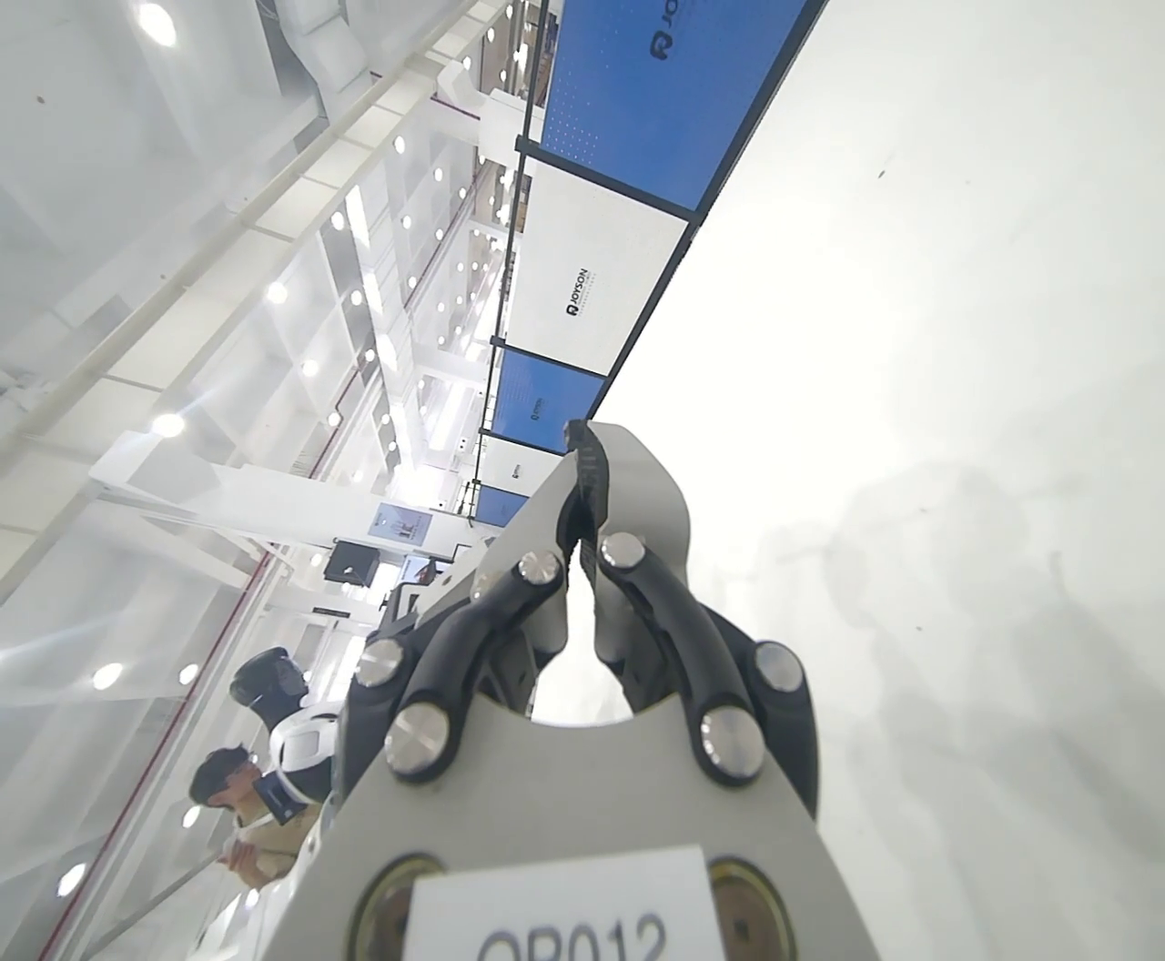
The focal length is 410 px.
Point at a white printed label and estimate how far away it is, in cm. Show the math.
Position in the image: (561, 900)
Edges: (410, 903), (713, 903)
Span in the image = 713 - 410 = 303 px
Actual span ~ 3.5 cm
Distance = focal length * actual span / span in the image = 410 * 3.5 / 303 = 4.7 cm
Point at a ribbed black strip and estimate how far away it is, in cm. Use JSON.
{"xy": [589, 456], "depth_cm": 11.1}
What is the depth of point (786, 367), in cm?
21.4
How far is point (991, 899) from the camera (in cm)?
8.5
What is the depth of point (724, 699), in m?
0.06
